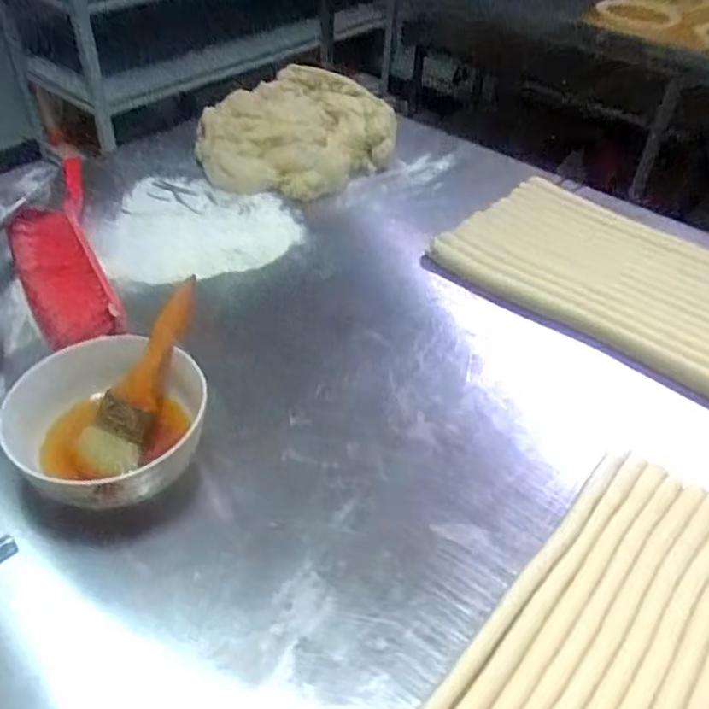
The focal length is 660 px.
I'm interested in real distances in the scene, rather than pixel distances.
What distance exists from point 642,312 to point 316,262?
371 millimetres

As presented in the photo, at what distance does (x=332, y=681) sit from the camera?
450mm

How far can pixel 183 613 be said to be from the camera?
0.470m

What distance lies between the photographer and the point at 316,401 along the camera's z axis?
618mm

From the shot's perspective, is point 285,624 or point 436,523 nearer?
point 285,624

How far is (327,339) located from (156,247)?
26.2cm

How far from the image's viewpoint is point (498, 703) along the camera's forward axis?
0.444m

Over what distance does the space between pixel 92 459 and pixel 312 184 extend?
50.0cm

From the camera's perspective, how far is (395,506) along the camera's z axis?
559 millimetres

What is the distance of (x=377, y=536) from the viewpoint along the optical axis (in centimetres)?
53.6

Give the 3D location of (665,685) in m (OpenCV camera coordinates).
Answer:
(0.214, 0.228, 0.453)

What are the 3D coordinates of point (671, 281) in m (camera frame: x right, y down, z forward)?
(0.334, -0.077, 0.692)

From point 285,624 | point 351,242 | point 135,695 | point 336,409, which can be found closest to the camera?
point 135,695

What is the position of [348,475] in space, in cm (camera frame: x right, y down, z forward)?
(-0.6, 10.5, 57.4)

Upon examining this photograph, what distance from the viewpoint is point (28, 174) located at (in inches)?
28.45

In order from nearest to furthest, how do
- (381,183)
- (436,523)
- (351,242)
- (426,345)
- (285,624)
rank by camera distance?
(285,624) → (436,523) → (426,345) → (351,242) → (381,183)

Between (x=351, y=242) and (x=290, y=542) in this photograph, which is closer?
(x=290, y=542)

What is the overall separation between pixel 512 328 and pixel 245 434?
36.7cm

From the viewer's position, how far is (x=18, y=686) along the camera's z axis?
0.431 metres

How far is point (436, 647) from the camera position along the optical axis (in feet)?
1.547

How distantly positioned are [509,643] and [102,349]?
1.301 ft

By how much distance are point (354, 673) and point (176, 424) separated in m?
0.238

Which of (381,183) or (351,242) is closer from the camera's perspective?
(351,242)
